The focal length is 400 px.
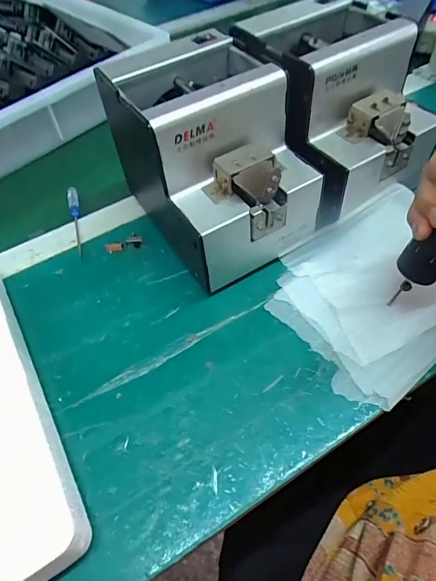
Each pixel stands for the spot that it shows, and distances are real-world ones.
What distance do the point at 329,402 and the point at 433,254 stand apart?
135 mm

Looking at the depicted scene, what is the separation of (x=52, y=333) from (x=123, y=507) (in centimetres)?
16.3

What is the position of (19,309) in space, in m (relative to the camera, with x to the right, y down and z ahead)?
(-0.186, 0.018, 0.373)

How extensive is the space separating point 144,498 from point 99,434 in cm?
5.9

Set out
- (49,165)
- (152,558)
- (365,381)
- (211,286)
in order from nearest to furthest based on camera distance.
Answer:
(152,558)
(365,381)
(211,286)
(49,165)

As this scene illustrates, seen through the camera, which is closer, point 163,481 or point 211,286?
point 163,481

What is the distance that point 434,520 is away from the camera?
263mm

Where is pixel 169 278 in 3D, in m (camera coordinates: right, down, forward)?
(-0.047, -0.011, 0.387)

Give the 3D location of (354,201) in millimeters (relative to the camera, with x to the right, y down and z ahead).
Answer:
(133, -86, 387)

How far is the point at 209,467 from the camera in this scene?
0.286 m

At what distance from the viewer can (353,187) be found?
14.75 inches

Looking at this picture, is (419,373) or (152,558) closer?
(152,558)

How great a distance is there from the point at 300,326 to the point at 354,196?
14.1cm

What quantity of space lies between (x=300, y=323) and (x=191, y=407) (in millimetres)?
118

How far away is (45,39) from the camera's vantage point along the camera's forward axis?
0.537m

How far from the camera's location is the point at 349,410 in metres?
0.304

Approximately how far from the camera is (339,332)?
33.6cm

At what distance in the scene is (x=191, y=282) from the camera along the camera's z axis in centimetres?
38.4

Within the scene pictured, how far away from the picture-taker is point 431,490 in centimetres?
32.8

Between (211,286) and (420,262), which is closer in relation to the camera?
(420,262)

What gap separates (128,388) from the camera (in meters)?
0.325

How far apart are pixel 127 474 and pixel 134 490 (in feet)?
0.040

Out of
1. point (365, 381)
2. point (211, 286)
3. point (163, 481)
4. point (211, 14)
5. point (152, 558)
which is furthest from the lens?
point (211, 14)
